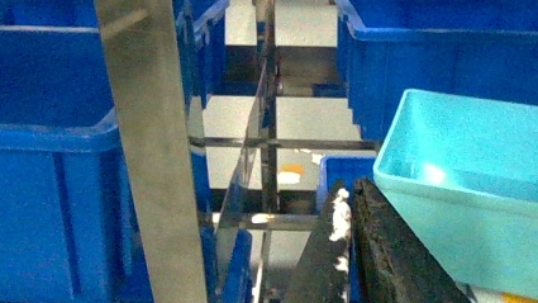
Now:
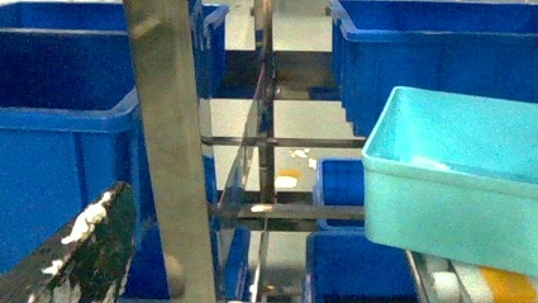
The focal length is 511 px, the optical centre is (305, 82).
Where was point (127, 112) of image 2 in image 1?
[113, 128]
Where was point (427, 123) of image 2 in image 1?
[440, 129]
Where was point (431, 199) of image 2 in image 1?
[449, 221]
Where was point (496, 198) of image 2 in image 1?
[522, 221]
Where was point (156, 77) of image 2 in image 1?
[138, 103]
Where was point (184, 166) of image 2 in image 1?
[173, 201]
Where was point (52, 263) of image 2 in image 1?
on the gripper
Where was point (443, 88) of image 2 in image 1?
[456, 89]
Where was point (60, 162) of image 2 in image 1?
[39, 185]
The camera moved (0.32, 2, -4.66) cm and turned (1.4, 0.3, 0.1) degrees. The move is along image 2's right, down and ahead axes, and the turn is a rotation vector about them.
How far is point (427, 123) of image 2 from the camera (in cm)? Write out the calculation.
In image 1: (440, 129)
Lens distortion: small
Corrected for the turn = (440, 129) rotated by (-1.4, -0.3, -0.1) degrees = (438, 141)
Disparity in y = 141 - 123 = 18 px
Pixels from centre = 141 - 82 = 59 px
Depth = (focal length * move down - pixels from centre * move ahead) / disparity = (511 * 2 - 59 * (-4.66)) / 18 = (1022 - (-274.94)) / 18 = 1296.94 / 18 = 72.1 cm
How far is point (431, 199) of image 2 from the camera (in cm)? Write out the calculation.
In image 1: (449, 221)
Lens distortion: small
Corrected for the turn = (449, 221) rotated by (-1.4, -0.3, -0.1) degrees = (447, 234)
Disparity in y = 234 - 199 = 35 px
Pixels from centre = 234 - 82 = 152 px
Depth = (focal length * move down - pixels from centre * move ahead) / disparity = (511 * 2 - 152 * (-4.66)) / 35 = (1022 - (-708.32)) / 35 = 1730.32 / 35 = 49.4 cm
